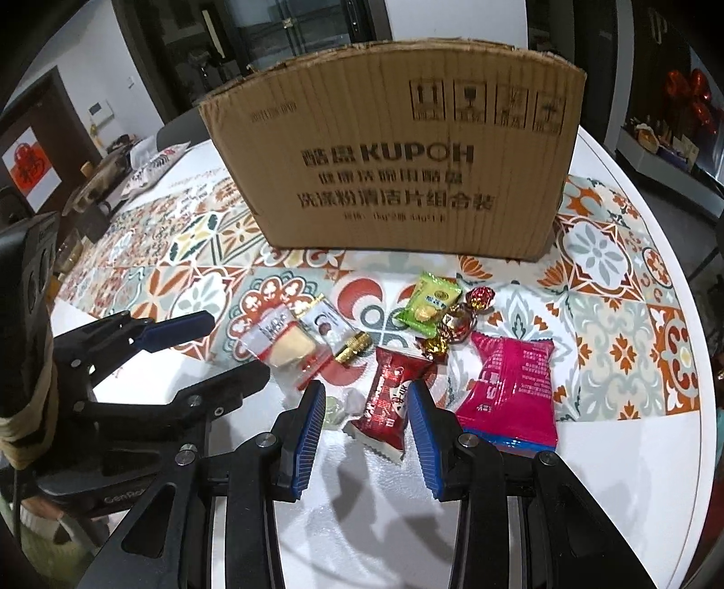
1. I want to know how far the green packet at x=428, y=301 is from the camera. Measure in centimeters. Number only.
17.6
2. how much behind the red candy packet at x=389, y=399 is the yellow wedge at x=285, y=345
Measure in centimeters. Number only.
4.0
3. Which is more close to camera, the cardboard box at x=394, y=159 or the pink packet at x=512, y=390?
pink packet
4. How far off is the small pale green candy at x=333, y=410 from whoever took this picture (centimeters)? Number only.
16.3
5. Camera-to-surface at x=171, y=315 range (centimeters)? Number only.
23.8
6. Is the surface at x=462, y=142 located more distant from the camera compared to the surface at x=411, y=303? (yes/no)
no
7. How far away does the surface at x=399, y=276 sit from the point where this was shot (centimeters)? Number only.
20.8
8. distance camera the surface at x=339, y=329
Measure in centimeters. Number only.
18.1
